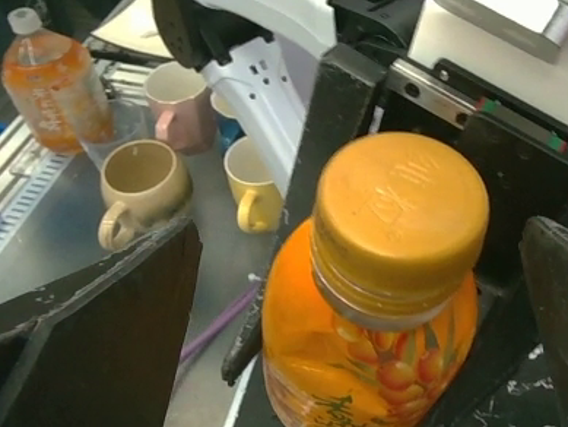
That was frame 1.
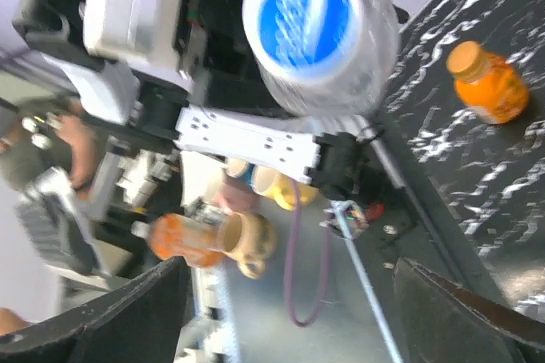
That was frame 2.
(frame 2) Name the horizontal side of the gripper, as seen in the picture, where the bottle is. Right
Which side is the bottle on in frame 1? Right
